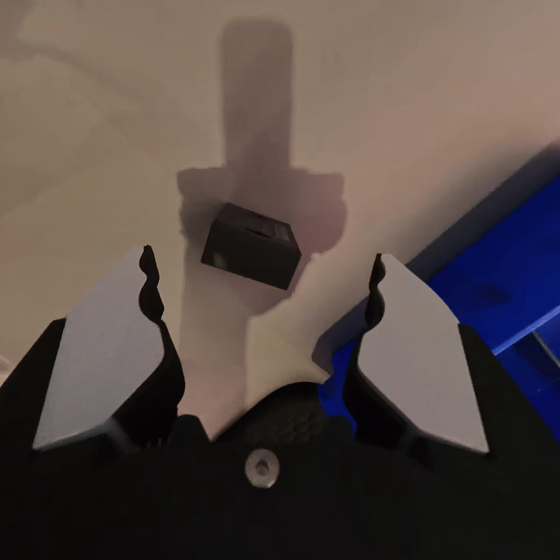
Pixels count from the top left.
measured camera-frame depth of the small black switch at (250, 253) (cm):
15.8
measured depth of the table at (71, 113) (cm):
19.3
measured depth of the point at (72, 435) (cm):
5.5
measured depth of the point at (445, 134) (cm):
21.6
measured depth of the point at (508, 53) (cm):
19.9
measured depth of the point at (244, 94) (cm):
19.7
